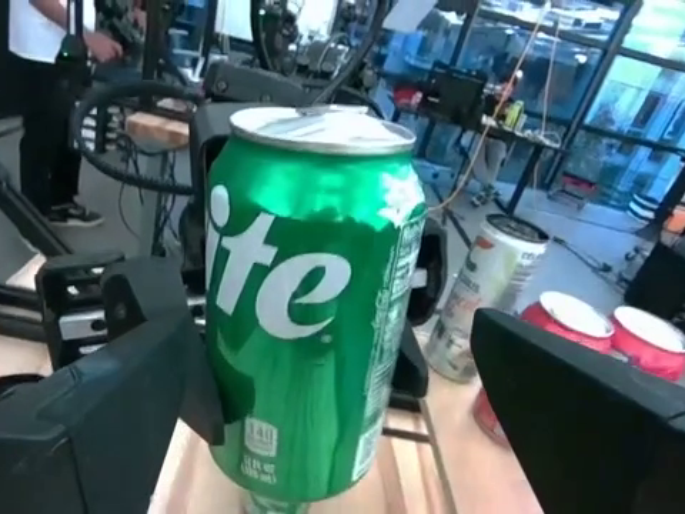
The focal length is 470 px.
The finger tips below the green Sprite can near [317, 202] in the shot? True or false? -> true
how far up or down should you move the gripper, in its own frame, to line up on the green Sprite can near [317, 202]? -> up by 2.8 cm
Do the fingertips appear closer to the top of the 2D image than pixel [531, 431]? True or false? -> true
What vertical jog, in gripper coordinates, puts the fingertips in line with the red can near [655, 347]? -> down by 13.1 cm
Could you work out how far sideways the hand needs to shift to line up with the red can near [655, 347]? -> right by 25.3 cm
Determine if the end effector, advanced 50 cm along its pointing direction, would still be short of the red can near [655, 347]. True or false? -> false
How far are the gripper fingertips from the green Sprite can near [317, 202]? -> 3.1 cm
